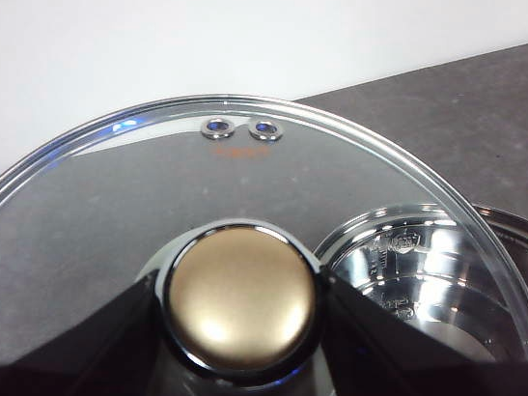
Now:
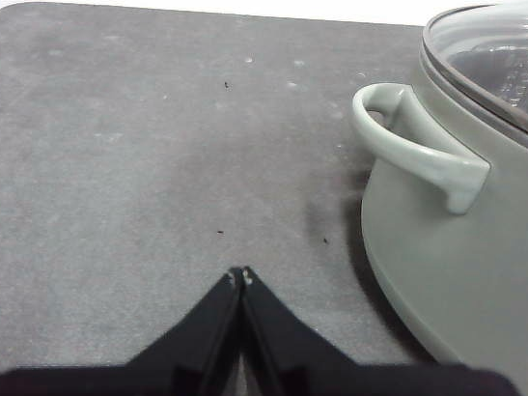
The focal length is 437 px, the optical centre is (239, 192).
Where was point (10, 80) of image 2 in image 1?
[35, 281]
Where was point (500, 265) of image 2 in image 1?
out of view
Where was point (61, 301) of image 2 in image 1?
out of view
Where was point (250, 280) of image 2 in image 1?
on the gripper
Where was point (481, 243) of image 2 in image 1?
out of view
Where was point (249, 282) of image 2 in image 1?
on the gripper
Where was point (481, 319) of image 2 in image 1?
out of view
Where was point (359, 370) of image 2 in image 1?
on the gripper
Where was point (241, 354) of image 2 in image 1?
on the gripper
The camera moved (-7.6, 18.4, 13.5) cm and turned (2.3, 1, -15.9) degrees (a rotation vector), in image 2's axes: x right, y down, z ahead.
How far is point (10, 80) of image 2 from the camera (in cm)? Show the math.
Same point in image 1: (35, 281)
Lens distortion: small
Corrected for the turn = (35, 281) rotated by (-2.3, -1, 15.9) degrees = (5, 239)
Shift in y = 239 - 80 = 159 px
Pixels from centre = 239 - 192 = 47 px
Depth = (focal length · move down - pixels from centre · move ahead) / shift = (437 · 18.4 - 47 · 13.5) / 159 = (8040.8 - 634.5) / 159 = 7406.3 / 159 = 46.6 cm
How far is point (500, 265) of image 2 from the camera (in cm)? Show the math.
Same point in image 1: out of view, so can't triangulate
Depth ≈ 17.2 cm
